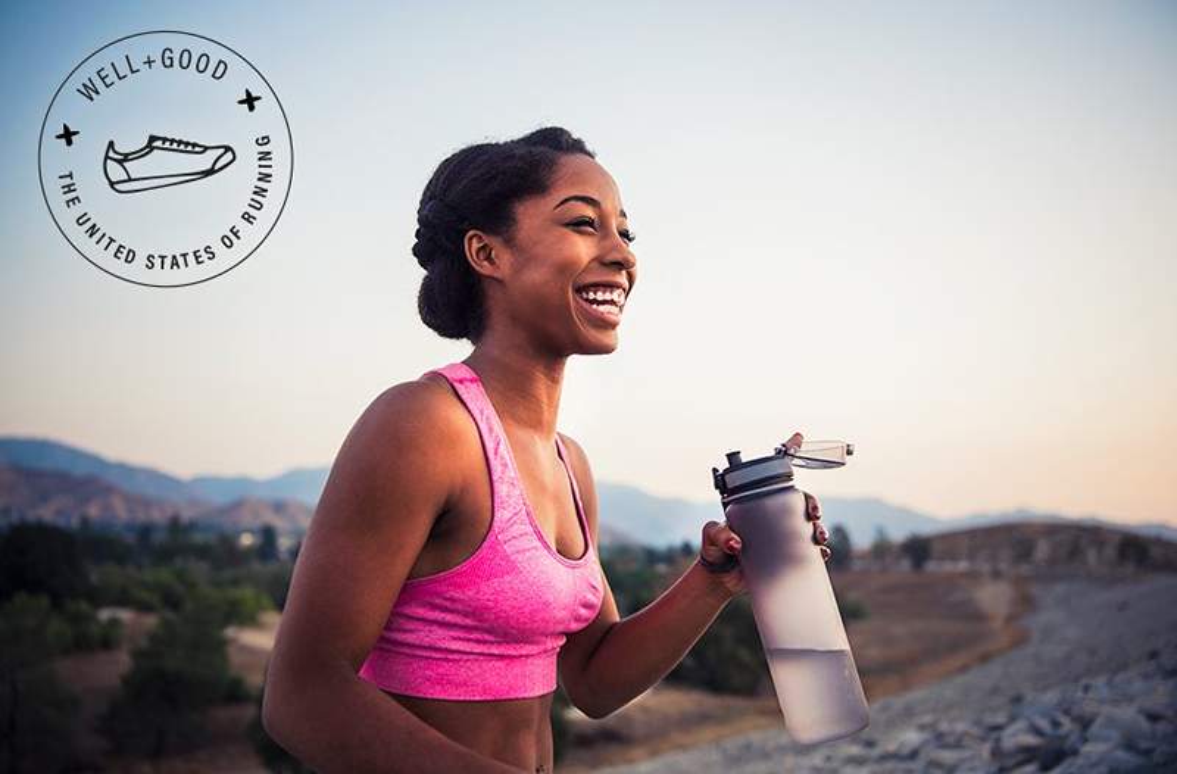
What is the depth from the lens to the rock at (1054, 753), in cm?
828.9
